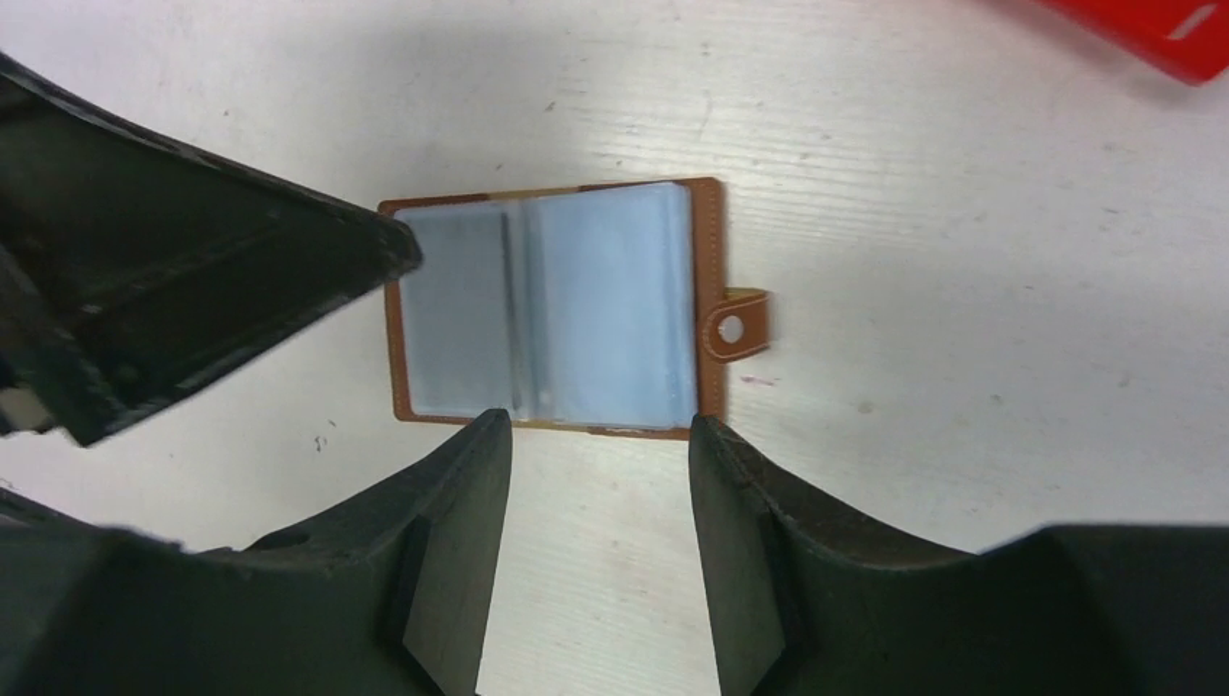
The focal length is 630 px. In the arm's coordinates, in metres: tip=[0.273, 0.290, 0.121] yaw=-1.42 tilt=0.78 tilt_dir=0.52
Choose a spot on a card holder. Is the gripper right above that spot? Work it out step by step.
Card holder: at (565, 311)
Going straight down, the gripper lands at: (691, 355)
Error right in the image ≈ -0.054 m
Error up in the image ≈ 0.015 m
Image right, in the arm's axes = (cos(yaw), sin(yaw)) = (cos(-1.42), sin(-1.42)) = (0.150, -0.989)
Image up, in the arm's axes = (-sin(yaw), cos(yaw)) = (0.989, 0.150)
Move = error right × image right + error up × image up = -0.054 × (0.150, -0.989) + 0.015 × (0.989, 0.150) = (0.007, 0.056) m
Target = tip + move = (0.273, 0.290) + (0.007, 0.056) = (0.280, 0.346) m
Length of the move = √(0.007² + 0.056²) = 0.056 m
Lined up (within 0.02 m)? 0.056 ≥ 0.02, so no
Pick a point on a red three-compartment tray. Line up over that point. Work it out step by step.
Red three-compartment tray: at (1171, 32)
Going straight down, the gripper lands at: (691, 355)
Error right in the image ≈ 0.132 m
Error up in the image ≈ 0.099 m
Image right, in the arm's axes = (cos(yaw), sin(yaw)) = (cos(-1.42), sin(-1.42)) = (0.150, -0.989)
Image up, in the arm's axes = (-sin(yaw), cos(yaw)) = (0.989, 0.150)
Move = error right × image right + error up × image up = 0.132 × (0.150, -0.989) + 0.099 × (0.989, 0.150) = (0.118, -0.116) m
Target = tip + move = (0.273, 0.290) + (0.118, -0.116) = (0.391, 0.174) m
Length of the move = √(0.118² + (-0.116)²) = 0.165 m
Lined up before the move (within 0.02 m)? 0.165 ≥ 0.02, so no
